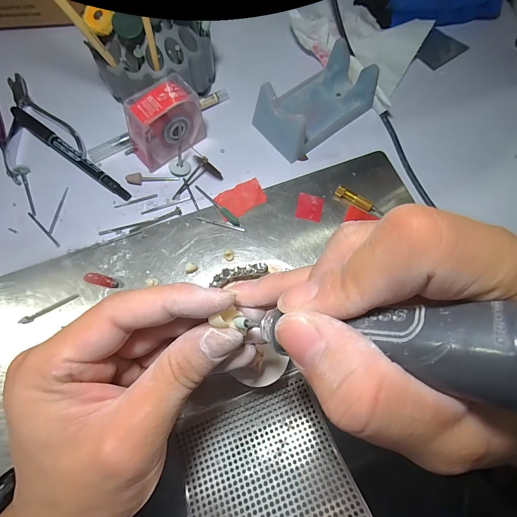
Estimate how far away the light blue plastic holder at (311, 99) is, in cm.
27.3
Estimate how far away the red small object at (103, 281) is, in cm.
23.5
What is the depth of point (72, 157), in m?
0.262
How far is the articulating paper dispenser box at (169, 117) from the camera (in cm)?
25.5
